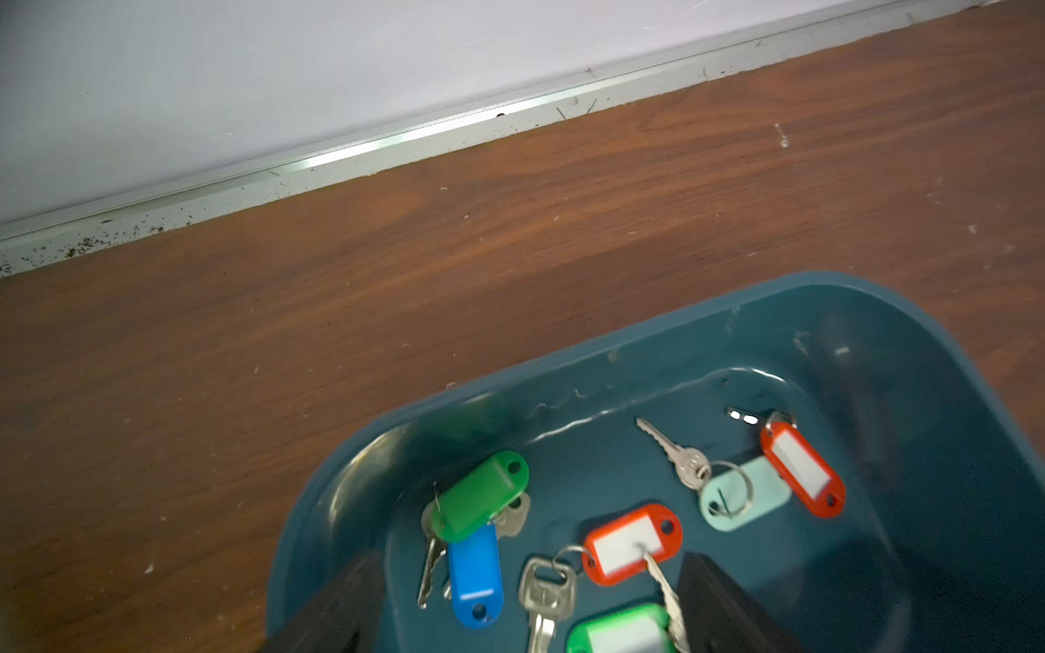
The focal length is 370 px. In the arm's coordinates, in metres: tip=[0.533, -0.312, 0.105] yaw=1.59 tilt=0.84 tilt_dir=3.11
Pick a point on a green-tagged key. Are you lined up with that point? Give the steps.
Green-tagged key: pixel (480, 495)
Going straight down, the gripper lands at: (514, 536)
Gap right in the picture ≈ -0.016 m
Gap up in the picture ≈ 0.015 m
Picture right, in the arm's axes = (cos(yaw), sin(yaw)) = (cos(1.59), sin(1.59)) = (-0.019, 1.000)
Picture up, in the arm's axes = (-sin(yaw), cos(yaw)) = (-1.000, -0.019)
Move = gap right × picture right + gap up × picture up = -0.016 × (-0.019, 1.000) + 0.015 × (-1.000, -0.019) = (-0.015, -0.016) m
Target = tip + move = (0.533, -0.312) + (-0.015, -0.016) = (0.518, -0.328) m
Length of the move = √((-0.015)² + (-0.016)²) = 0.022 m
Lined up (within 0.02 m)? 0.022 ≥ 0.02, so no
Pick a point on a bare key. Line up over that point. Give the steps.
Bare key: pixel (546, 597)
Going straight down, the gripper lands at: (514, 536)
Gap right in the picture ≈ 0.014 m
Gap up in the picture ≈ -0.023 m
Picture right, in the arm's axes = (cos(yaw), sin(yaw)) = (cos(1.59), sin(1.59)) = (-0.019, 1.000)
Picture up, in the arm's axes = (-sin(yaw), cos(yaw)) = (-1.000, -0.019)
Move = gap right × picture right + gap up × picture up = 0.014 × (-0.019, 1.000) + (-0.023) × (-1.000, -0.019) = (0.023, 0.014) m
Target = tip + move = (0.533, -0.312) + (0.023, 0.014) = (0.556, -0.298) m
Length of the move = √(0.023² + 0.014²) = 0.027 m
Already lined up (within 0.02 m)? 0.027 ≥ 0.02, so no
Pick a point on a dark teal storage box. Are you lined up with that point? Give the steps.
Dark teal storage box: pixel (923, 572)
Going straight down, the gripper lands at: (514, 536)
Gap right in the picture ≈ 0.177 m
Gap up in the picture ≈ -0.014 m
Picture right, in the arm's axes = (cos(yaw), sin(yaw)) = (cos(1.59), sin(1.59)) = (-0.019, 1.000)
Picture up, in the arm's axes = (-sin(yaw), cos(yaw)) = (-1.000, -0.019)
Move = gap right × picture right + gap up × picture up = 0.177 × (-0.019, 1.000) + (-0.014) × (-1.000, -0.019) = (0.011, 0.177) m
Target = tip + move = (0.533, -0.312) + (0.011, 0.177) = (0.544, -0.135) m
Length of the move = √(0.011² + 0.177²) = 0.177 m
Lined up (within 0.02 m)? 0.177 ≥ 0.02, so no
